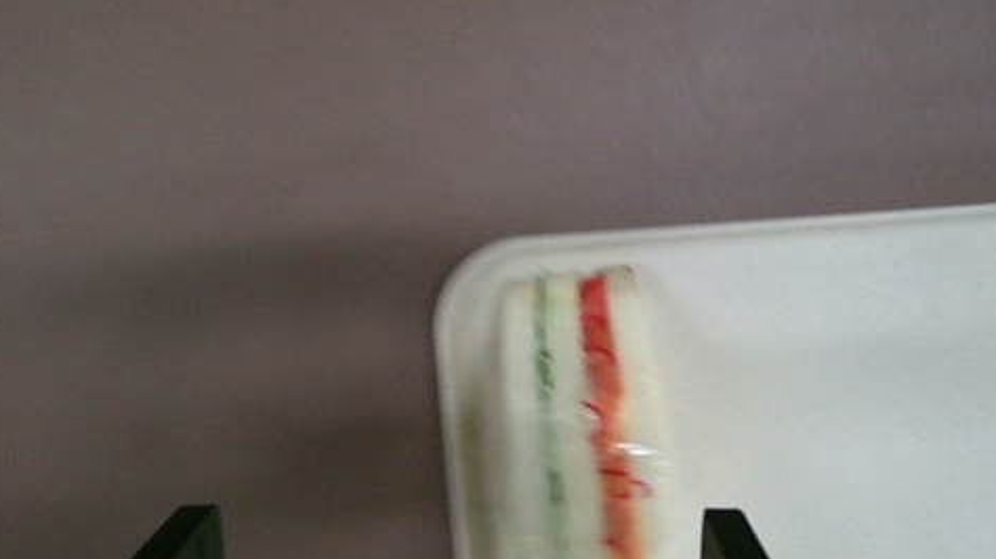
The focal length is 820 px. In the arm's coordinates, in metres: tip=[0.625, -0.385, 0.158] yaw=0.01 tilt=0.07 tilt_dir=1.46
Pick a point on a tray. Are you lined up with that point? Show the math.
Tray: pixel (944, 377)
Where the gripper would land: (491, 364)
Error right in the image: about 0.175 m
Error up in the image: about -0.011 m
Image right, in the arm's axes = (cos(yaw), sin(yaw)) = (cos(0.01), sin(0.01)) = (1.000, 0.010)
Image up, in the arm's axes = (-sin(yaw), cos(yaw)) = (-0.010, 1.000)
Move = error right * image right + error up * image up = 0.175 * (1.000, 0.010) + (-0.011) * (-0.010, 1.000) = (0.175, -0.009) m
Target = tip + move = (0.625, -0.385) + (0.175, -0.009) = (0.800, -0.394) m
Distance to move = sqrt(0.175^2 + (-0.009)^2) = 0.175 m
Lined up (within 0.02 m)? 0.175 >= 0.02, so no
